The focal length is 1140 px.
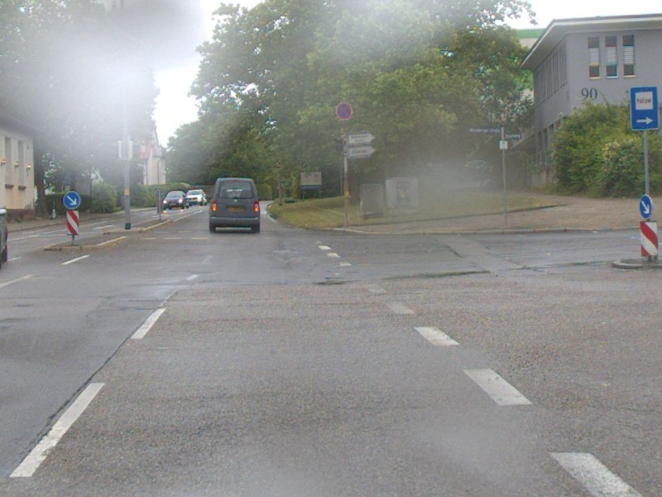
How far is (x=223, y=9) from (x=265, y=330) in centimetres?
5042

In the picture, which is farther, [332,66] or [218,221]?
[332,66]

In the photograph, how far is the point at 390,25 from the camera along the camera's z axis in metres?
48.2

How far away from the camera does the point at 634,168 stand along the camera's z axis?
1826 inches

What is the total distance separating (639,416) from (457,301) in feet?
25.6

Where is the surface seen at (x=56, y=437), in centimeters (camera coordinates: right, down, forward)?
(-177, 116, 739)

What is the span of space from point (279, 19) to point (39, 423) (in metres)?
51.5

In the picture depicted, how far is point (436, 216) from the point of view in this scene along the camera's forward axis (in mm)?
43232

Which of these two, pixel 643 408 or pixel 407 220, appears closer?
pixel 643 408

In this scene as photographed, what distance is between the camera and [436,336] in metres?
12.1

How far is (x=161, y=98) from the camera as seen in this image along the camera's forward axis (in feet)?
239

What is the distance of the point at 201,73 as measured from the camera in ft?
202

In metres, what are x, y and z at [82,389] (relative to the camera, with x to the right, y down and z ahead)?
(-2.02, 1.09, 9.31)

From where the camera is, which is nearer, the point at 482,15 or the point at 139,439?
the point at 139,439

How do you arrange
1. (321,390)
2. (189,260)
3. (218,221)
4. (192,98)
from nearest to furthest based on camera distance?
1. (321,390)
2. (189,260)
3. (218,221)
4. (192,98)

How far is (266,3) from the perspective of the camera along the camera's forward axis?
61994 mm

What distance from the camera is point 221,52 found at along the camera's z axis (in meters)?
60.2

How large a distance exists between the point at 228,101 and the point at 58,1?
675 inches

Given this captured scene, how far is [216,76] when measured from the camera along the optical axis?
61.8m

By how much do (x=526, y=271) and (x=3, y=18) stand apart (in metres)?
56.3

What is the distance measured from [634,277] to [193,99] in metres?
48.0

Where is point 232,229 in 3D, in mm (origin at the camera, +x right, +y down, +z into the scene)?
(-3428, -635, 39488)

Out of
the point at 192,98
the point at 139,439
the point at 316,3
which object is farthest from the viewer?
the point at 192,98
